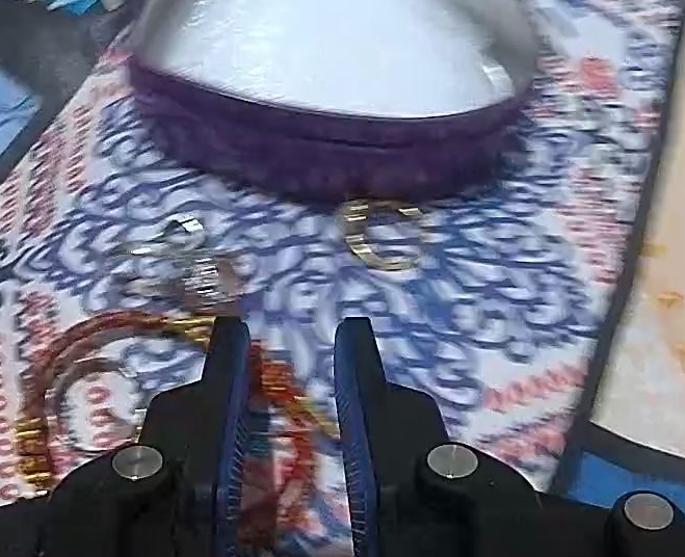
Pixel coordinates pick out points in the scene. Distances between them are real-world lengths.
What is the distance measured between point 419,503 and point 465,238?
0.283 ft

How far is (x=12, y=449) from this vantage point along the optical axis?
125 mm

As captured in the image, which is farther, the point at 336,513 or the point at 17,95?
the point at 17,95

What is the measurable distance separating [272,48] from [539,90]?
0.269ft

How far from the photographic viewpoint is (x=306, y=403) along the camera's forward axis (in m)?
0.13

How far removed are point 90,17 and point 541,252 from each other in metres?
0.15

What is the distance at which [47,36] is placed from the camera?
180mm

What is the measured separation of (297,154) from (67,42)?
0.323 ft

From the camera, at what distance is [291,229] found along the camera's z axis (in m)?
0.15

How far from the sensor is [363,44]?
0.502 feet

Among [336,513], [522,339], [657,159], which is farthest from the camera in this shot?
[657,159]

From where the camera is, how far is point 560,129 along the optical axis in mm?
174

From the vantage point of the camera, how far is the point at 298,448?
0.13 meters

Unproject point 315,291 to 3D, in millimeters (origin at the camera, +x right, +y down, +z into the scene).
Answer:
(-6, 3, 146)

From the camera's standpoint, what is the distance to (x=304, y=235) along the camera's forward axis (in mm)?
154

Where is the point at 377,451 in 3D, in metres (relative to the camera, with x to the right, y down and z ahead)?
(0.005, 0.024, 0.087)

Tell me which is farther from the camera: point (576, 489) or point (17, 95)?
point (17, 95)

